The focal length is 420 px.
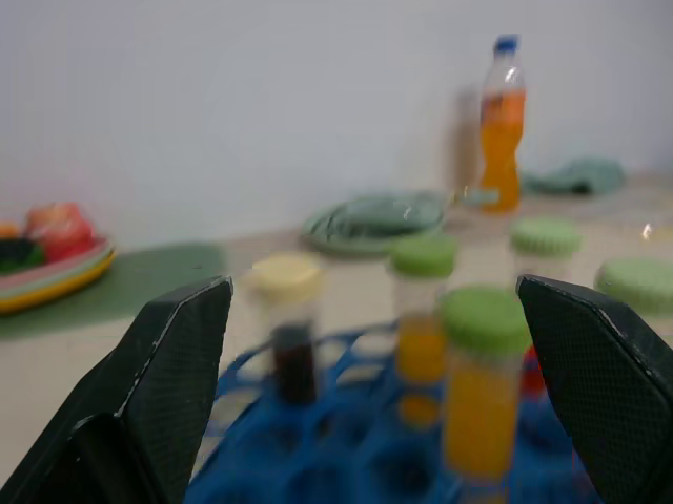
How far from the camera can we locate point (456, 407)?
0.154m

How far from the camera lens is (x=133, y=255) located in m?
0.575

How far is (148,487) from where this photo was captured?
0.062 metres

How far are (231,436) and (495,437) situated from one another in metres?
0.119

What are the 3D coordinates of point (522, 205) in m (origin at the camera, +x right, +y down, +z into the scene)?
(0.294, -0.077, 0.659)

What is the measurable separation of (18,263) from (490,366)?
0.501 meters

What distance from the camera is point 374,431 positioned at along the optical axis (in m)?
0.193

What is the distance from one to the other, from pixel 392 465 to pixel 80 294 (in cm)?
43.7

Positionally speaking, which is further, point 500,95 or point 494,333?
point 500,95

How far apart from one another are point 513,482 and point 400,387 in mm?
71

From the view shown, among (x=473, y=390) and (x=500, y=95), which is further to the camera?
(x=500, y=95)

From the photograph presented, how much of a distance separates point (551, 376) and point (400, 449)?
11.3cm

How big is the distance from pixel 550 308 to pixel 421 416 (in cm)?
13.2

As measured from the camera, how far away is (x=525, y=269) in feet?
0.702

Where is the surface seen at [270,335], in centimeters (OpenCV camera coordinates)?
(-3.1, 3.9, 19.8)

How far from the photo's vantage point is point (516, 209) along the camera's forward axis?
0.645 m

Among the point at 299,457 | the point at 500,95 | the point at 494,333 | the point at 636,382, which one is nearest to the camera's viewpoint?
the point at 636,382

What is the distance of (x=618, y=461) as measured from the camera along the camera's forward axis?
0.066 metres

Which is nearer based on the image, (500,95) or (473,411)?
(473,411)

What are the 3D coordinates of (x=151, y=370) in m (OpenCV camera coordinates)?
(-0.028, 0.018, 0.062)

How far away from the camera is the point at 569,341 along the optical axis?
79mm

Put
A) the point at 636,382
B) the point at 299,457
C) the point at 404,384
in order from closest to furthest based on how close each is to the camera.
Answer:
the point at 636,382, the point at 299,457, the point at 404,384

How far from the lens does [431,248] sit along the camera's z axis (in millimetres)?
201
